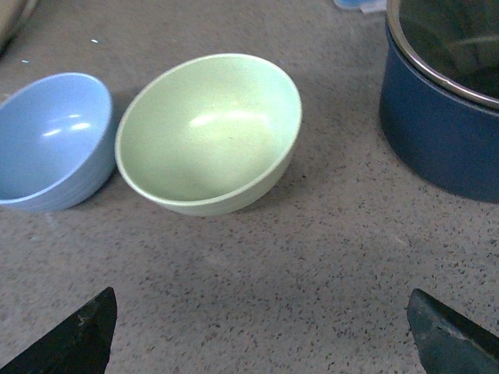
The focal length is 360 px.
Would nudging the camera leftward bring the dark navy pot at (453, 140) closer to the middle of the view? No
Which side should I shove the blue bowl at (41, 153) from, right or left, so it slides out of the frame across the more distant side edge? Left
